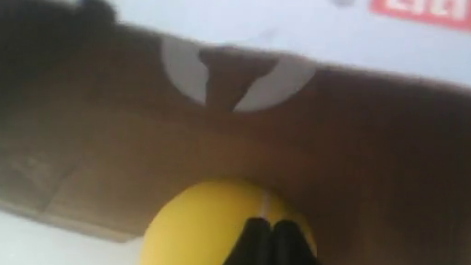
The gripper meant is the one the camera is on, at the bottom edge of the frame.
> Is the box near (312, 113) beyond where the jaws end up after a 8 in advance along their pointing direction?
nope
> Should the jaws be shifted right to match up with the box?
yep
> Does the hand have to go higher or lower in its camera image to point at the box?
up
